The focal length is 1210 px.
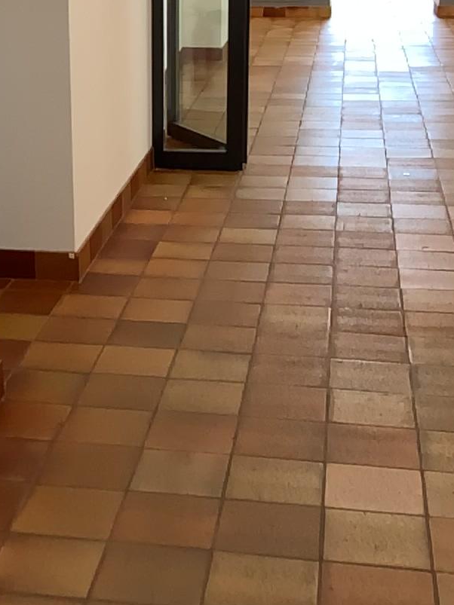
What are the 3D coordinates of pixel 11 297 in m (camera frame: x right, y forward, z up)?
(-0.81, 4.51, 0.02)

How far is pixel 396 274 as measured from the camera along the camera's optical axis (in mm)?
4846

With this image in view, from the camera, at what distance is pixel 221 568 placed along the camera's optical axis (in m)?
2.86

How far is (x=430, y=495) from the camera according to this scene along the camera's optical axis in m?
3.20

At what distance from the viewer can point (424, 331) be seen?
14.1 ft

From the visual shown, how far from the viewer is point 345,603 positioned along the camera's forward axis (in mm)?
2744

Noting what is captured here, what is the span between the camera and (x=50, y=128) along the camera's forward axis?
4557mm

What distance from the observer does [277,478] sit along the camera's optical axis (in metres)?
3.27

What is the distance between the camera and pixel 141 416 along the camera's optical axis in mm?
3617

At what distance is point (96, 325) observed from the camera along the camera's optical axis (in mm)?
4280
